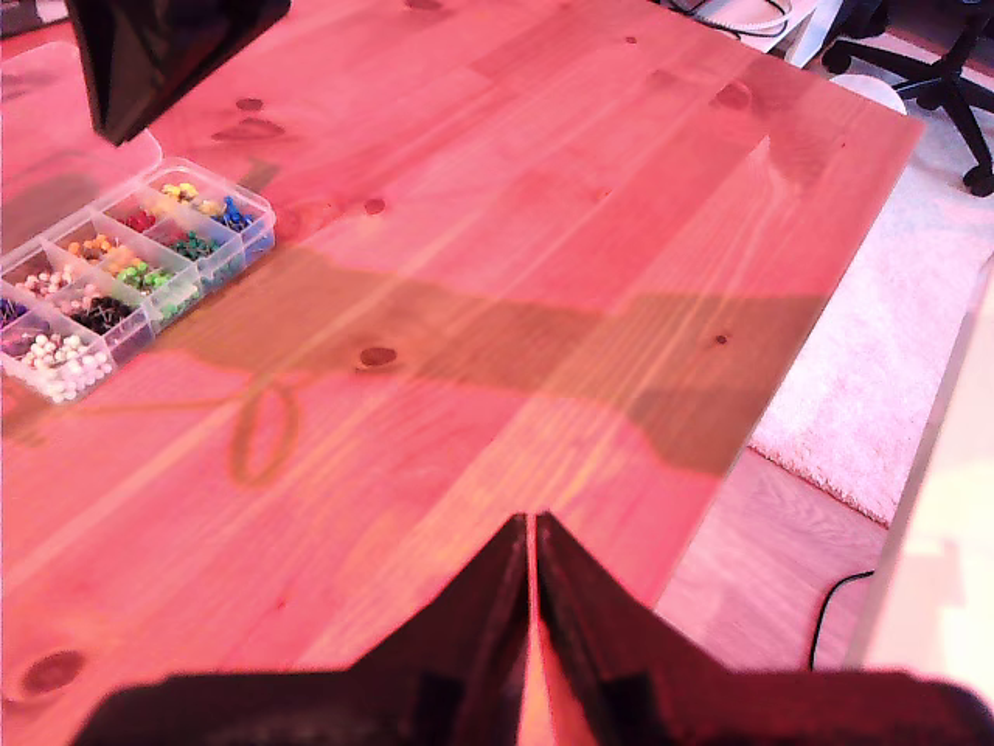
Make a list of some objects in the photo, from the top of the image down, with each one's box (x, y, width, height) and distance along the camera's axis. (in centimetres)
black office chair: [823, 0, 171, 197], 190.4 cm
clear plastic compartment box: [0, 42, 275, 361], 31.0 cm
white rug: [750, 103, 244, 422], 124.6 cm

